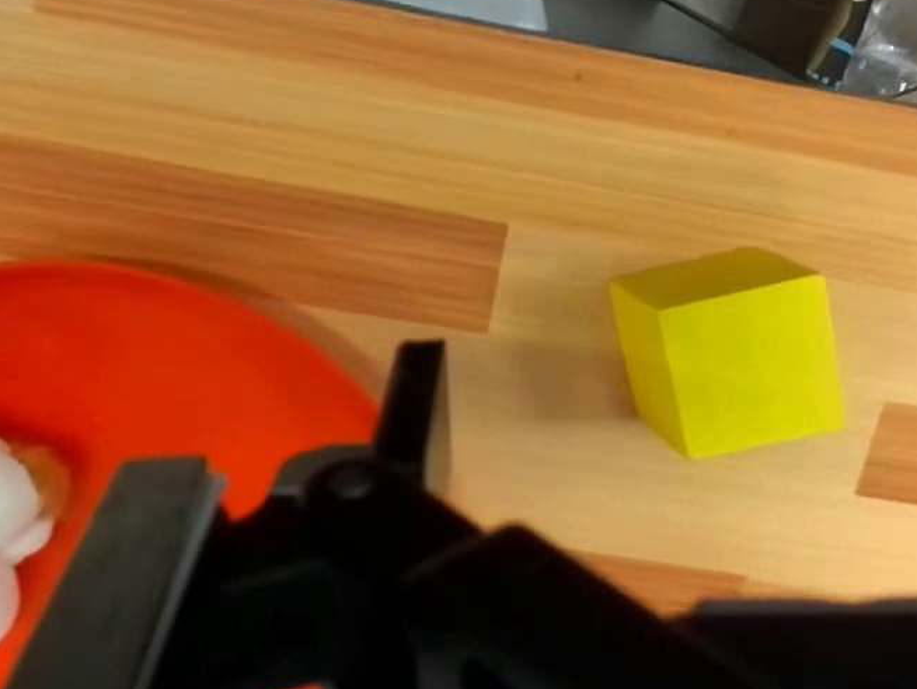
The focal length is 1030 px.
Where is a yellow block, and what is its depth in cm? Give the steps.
Location: (721, 317)
Opposite edges: (711, 256), (750, 446)
Size in pixels = √((750 - 711)² + (446 - 256)²) = 194 px
Real size ≈ 4.8 cm
Depth = focal length × real size / size in pixels = 1030 × 4.8 / 194 = 25.5 cm
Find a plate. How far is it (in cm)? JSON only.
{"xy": [91, 359], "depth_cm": 26.8}
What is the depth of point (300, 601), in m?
0.114
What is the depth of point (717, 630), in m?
0.089
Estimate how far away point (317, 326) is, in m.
0.271
